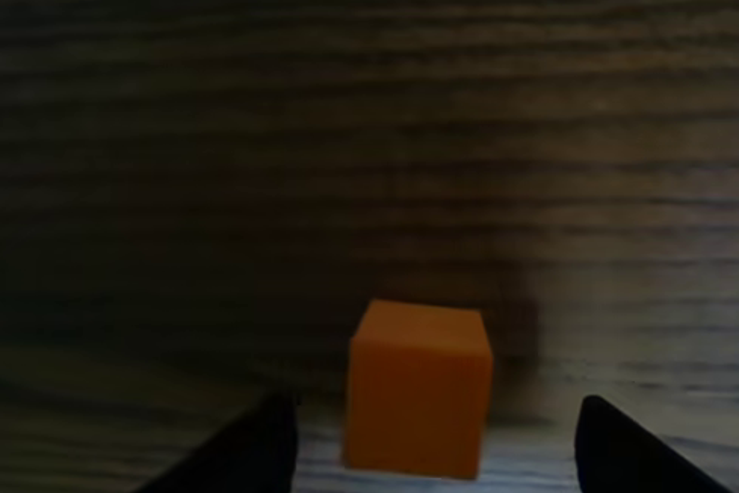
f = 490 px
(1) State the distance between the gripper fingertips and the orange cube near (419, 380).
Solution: The fingertips are 1.4 cm from the orange cube near (419, 380).
